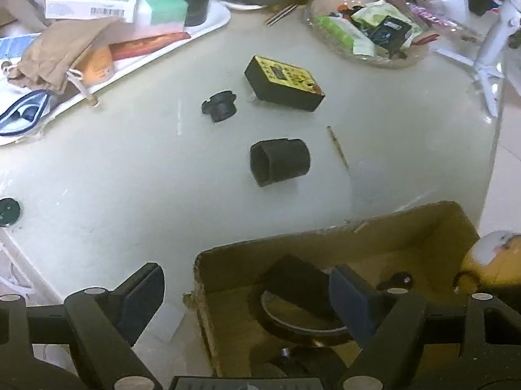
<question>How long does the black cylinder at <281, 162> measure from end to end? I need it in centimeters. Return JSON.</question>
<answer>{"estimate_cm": 5.9}</answer>
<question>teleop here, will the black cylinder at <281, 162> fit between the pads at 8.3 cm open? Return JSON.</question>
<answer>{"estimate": true}</answer>
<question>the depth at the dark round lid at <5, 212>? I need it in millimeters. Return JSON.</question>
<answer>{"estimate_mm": 302}</answer>
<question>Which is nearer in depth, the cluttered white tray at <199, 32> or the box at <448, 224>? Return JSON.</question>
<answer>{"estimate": "box"}</answer>
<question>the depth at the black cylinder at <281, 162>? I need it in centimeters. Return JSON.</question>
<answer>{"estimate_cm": 35.5}</answer>
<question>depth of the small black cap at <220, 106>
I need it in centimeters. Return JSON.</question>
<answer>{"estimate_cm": 40.4}</answer>
